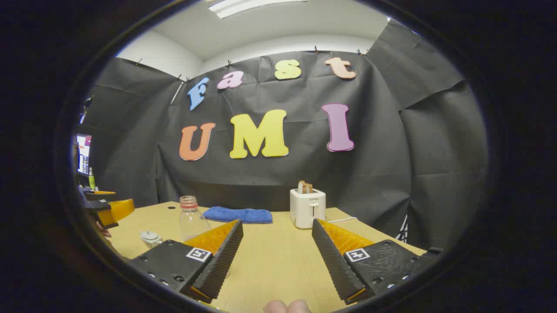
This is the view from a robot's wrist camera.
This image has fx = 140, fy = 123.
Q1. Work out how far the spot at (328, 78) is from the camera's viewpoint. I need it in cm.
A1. 70.0 cm

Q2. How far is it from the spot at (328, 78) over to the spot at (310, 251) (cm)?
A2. 102.6 cm

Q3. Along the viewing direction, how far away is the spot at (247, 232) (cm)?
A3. 50.6 cm

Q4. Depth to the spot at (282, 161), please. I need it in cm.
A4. 79.6 cm

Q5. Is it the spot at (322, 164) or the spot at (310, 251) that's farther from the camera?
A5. The spot at (322, 164)

